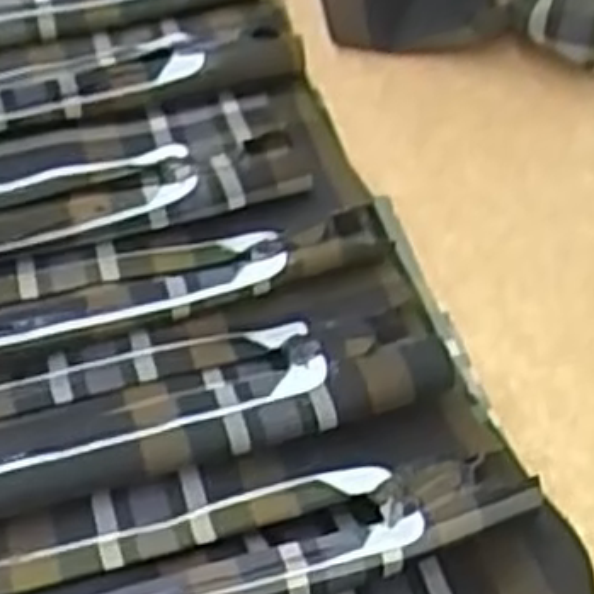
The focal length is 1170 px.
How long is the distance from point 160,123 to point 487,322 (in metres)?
0.138

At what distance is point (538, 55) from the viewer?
44.2cm

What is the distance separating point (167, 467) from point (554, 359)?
13.3 cm

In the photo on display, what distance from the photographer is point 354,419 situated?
358mm

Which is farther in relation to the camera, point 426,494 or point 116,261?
point 116,261

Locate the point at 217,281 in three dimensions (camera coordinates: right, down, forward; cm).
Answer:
(-2.6, -0.5, 37.9)

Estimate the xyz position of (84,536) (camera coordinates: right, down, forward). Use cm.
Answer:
(-6.2, 7.0, 33.7)

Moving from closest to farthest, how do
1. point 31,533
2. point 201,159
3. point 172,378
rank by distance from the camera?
point 31,533 < point 172,378 < point 201,159

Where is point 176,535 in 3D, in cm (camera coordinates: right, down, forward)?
(-3.5, 7.0, 33.9)

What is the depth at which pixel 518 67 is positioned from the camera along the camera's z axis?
44.3 cm

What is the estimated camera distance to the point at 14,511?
33.6cm

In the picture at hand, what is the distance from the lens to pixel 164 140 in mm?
420

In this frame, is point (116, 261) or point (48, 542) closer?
point (48, 542)

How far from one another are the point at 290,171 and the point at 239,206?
2.1 centimetres

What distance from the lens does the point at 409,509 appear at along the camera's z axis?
33.3 centimetres

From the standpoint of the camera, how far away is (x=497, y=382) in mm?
381

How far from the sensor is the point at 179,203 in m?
0.395

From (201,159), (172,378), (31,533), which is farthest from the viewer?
(201,159)

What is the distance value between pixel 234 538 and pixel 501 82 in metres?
0.207

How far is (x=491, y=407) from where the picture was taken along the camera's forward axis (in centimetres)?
37.2

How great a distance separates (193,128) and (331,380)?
117 mm

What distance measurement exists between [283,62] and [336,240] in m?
0.084

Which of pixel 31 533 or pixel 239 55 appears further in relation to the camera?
pixel 239 55
